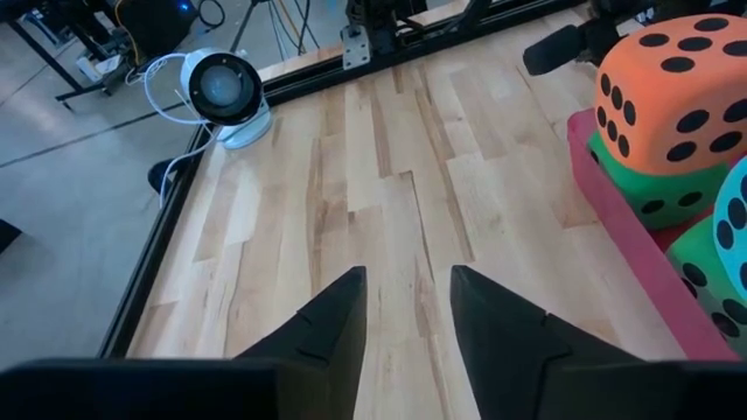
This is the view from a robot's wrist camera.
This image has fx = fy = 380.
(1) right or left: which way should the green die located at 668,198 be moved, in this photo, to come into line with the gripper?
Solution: Left
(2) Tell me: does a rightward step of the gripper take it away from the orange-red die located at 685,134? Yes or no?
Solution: No
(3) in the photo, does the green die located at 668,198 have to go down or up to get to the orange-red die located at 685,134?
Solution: Up
